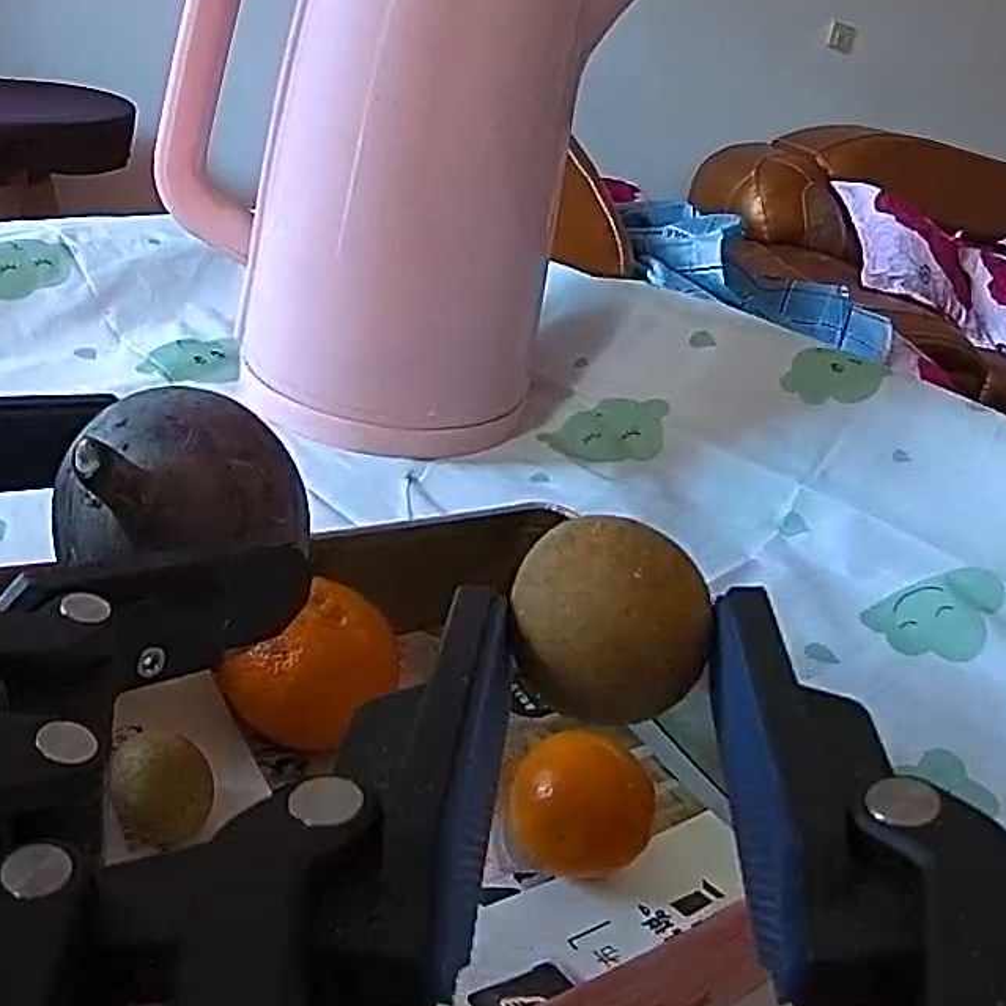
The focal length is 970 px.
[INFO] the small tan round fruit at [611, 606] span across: 1 in.
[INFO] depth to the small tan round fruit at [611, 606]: 4 in.
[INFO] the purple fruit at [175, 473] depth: 6 in.
